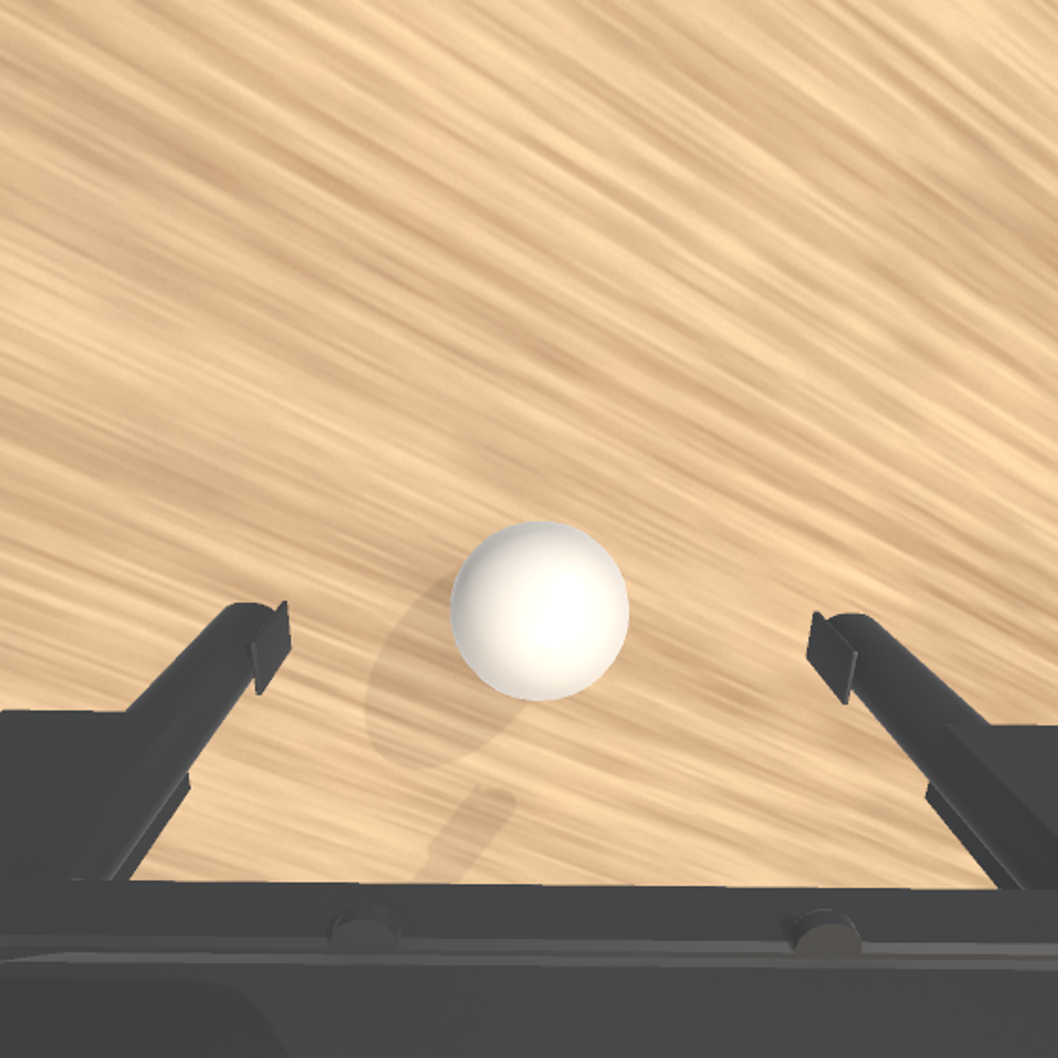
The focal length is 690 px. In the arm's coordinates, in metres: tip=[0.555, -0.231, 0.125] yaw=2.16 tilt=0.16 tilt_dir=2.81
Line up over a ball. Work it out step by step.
Ball: at (539, 611)
Spot straight below the gripper: (529, 585)
Error right in the picture ≈ 0.002 m
Error up in the picture ≈ -0.005 m
Picture right, in the arm's axes = (cos(yaw), sin(yaw)) = (cos(2.16), sin(2.16)) = (-0.556, 0.831)
Picture up, in the arm's axes = (-sin(yaw), cos(yaw)) = (-0.831, -0.556)
Move = error right × picture right + error up × picture up = 0.002 × (-0.556, 0.831) + (-0.005) × (-0.831, -0.556) = (0.003, 0.004) m
Target = tip + move = (0.555, -0.231) + (0.003, 0.004) = (0.558, -0.227) m
Distance to move = √(0.003² + 0.004²) = 0.005 m
Lined up already (within 0.02 m)? 0.005 < 0.02, so yes
